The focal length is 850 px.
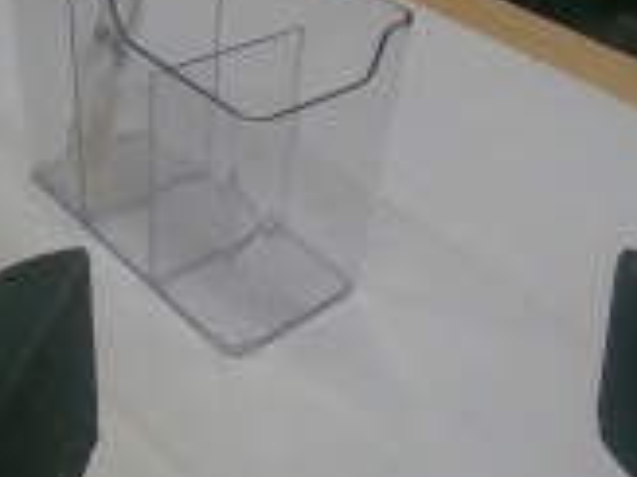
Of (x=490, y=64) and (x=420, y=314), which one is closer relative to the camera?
(x=420, y=314)

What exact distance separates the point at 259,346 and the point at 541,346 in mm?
95

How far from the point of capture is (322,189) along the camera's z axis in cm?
24.7

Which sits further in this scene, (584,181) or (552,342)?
(584,181)

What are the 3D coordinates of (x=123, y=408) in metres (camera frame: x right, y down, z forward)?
(-0.057, 0.050, 0.243)

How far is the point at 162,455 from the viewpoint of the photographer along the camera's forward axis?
23.3 cm

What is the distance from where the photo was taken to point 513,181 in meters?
0.371

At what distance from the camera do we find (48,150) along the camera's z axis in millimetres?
305

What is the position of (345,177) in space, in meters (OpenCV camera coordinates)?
(0.008, -0.018, 0.253)

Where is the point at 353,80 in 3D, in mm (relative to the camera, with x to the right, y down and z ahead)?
(10, -48, 260)

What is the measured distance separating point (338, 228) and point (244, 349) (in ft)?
0.158

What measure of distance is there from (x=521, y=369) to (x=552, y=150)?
147mm

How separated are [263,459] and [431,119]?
8.49 inches

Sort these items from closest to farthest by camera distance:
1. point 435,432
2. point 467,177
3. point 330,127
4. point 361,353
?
point 330,127, point 435,432, point 361,353, point 467,177

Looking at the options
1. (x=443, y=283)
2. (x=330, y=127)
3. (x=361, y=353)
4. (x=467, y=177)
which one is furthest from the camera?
(x=467, y=177)

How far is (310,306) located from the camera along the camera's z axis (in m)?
0.284

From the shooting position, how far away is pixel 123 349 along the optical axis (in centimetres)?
26.2

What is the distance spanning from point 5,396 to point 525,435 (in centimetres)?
21.4

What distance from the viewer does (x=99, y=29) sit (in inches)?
9.58

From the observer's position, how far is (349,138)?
0.242 m

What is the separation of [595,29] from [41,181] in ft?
6.904

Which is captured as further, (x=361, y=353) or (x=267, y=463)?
(x=361, y=353)

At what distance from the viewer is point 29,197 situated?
0.316 metres
